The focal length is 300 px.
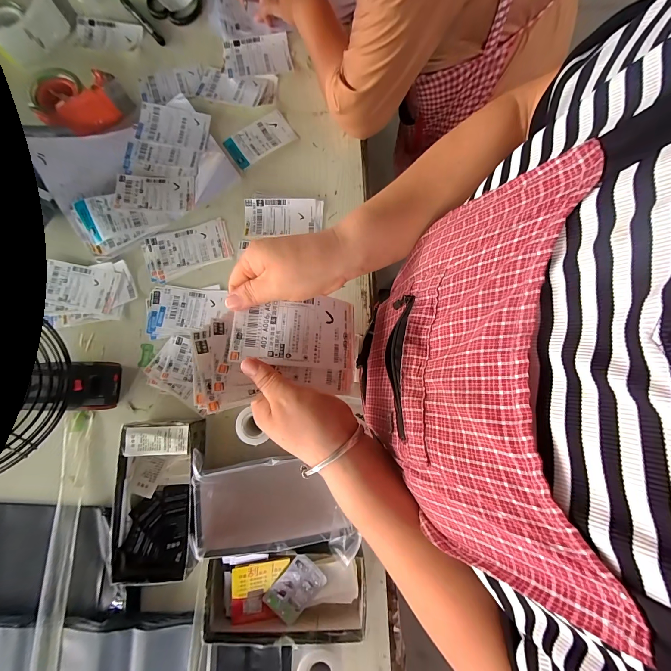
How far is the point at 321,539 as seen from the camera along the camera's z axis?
16.28 inches

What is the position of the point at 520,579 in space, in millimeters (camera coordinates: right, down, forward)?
(100, 132, 160)

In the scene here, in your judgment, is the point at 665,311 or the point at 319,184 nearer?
the point at 665,311

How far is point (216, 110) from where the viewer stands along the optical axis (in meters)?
0.593

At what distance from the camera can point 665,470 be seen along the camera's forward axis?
12.0 centimetres

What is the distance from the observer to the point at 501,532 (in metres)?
0.168

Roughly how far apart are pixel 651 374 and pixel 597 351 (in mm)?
23

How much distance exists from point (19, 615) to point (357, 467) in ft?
1.968

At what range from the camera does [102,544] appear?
0.451 m

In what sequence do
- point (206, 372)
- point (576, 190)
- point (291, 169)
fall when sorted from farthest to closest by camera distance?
1. point (291, 169)
2. point (206, 372)
3. point (576, 190)

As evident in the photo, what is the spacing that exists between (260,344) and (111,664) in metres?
0.527

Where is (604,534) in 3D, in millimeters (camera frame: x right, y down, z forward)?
(116, 86, 128)

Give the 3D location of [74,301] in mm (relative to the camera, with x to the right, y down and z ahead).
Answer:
(-461, -61, 524)

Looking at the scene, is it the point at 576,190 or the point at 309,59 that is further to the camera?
the point at 309,59

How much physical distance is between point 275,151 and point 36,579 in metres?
0.811

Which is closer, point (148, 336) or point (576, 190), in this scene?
point (576, 190)

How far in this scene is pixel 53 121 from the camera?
541 mm

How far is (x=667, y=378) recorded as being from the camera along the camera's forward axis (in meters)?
0.122

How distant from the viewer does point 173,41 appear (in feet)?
2.081

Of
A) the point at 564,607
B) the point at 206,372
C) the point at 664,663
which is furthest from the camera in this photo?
the point at 206,372

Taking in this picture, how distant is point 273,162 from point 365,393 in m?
0.485

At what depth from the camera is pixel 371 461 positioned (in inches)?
9.93

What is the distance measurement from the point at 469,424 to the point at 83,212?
2.192ft
